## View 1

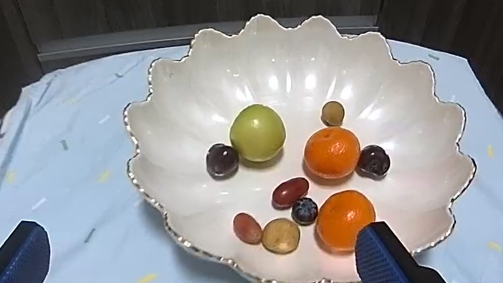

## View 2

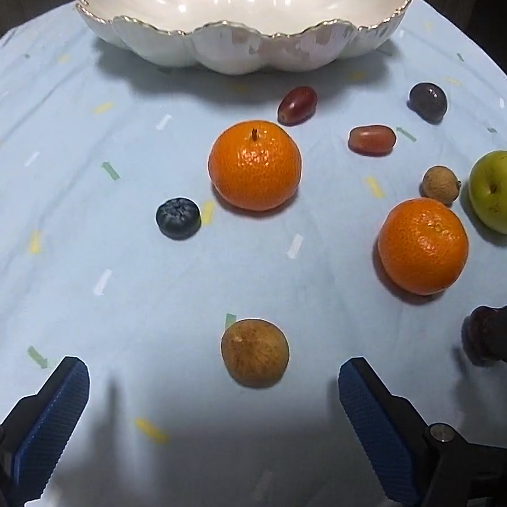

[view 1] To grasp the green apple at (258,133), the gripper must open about 4.6 centimeters.
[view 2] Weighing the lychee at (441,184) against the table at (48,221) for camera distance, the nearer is the lychee.
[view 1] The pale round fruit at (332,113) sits 37.1 centimeters from the camera.
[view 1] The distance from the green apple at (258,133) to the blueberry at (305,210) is 7.5 centimeters.
